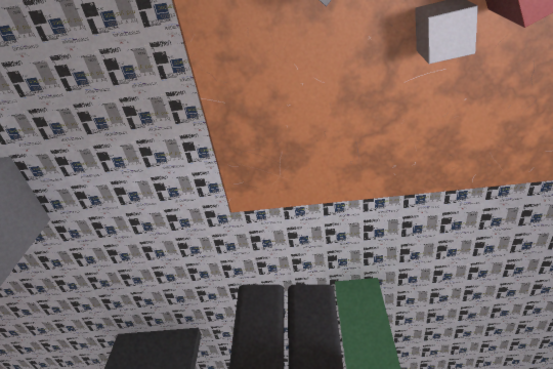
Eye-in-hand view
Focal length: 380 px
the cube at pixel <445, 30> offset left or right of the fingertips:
right by 11.2 centimetres
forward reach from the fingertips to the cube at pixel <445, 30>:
20.9 centimetres
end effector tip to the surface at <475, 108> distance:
29.8 centimetres
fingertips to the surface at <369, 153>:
27.1 centimetres
